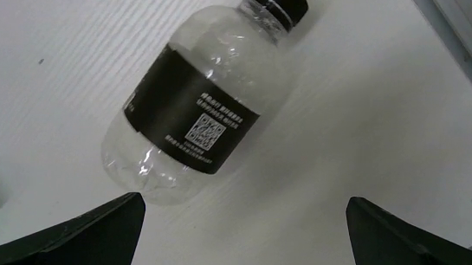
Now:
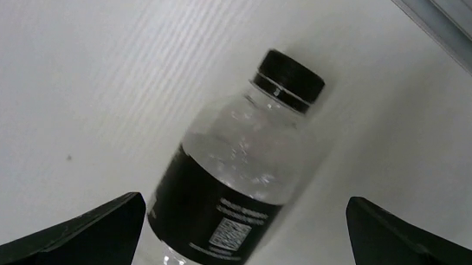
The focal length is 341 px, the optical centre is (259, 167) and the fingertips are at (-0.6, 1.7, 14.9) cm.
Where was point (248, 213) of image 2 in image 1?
[226, 113]
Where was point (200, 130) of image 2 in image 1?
[188, 29]
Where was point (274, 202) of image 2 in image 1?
[251, 109]
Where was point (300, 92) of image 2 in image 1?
[287, 8]
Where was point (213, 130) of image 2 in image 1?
[201, 30]
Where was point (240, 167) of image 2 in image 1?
[224, 67]
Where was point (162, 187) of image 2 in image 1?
[143, 83]
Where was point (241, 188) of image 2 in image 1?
[223, 86]
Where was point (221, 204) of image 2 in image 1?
[202, 99]
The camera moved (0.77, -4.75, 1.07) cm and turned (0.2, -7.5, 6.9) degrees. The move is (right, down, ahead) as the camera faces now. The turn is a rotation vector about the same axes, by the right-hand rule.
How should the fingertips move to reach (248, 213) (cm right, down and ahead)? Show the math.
Match in image 1: (226, 113)
Lens distortion: small
Corrected for the turn = (226, 113) rotated by (-0.2, 7.5, -6.9) degrees = (265, 116)
Disparity in y = 116 - 213 = -97 px
Pixels from centre = 116 - 167 = -51 px
Depth = (focal length * move down - pixels from centre * move ahead) / disparity = (341 * (-4.75) - (-51) * 1.07) / (-97) = (-1619.75 - (-54.57)) / (-97) = -1565.18 / (-97) = 16.1 cm
Right of the camera = (x - centre x) * depth / focal length = (248 - 259) * 16.1 / 341 = -0.5 cm
Down from the camera = (y - centre y) * depth / focal length = (213 - 167) * 16.1 / 341 = 2.2 cm
From the fingertips = (right, down, depth) - fingertips = (-0.5, 2.2, 16.1) - (-0.6, 1.7, 14.9) = (0.1, 0.5, 1.2) cm
Would the fingertips close on that exact spot? maybe
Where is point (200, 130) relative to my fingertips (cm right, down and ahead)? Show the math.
Match in image 1: (188, 29)
Lens distortion: small
Corrected for the turn = (188, 29) rotated by (-0.2, 7.5, -6.9) degrees = (218, 40)
Disparity in y = 40 - 130 = -90 px
Pixels from centre = 40 - 167 = -127 px
Depth = (focal length * move down - pixels from centre * move ahead) / disparity = (341 * (-4.75) - (-127) * 1.07) / (-90) = (-1619.75 - (-135.89)) / (-90) = -1483.86 / (-90) = 16.5 cm
Right of the camera = (x - centre x) * depth / focal length = (200 - 259) * 16.5 / 341 = -2.9 cm
Down from the camera = (y - centre y) * depth / focal length = (130 - 167) * 16.5 / 341 = -1.8 cm
From the fingertips = (right, down, depth) - fingertips = (-2.9, -1.8, 16.5) - (-0.6, 1.7, 14.9) = (-2.3, -3.5, 1.6) cm
Would the fingertips close on that exact spot? no
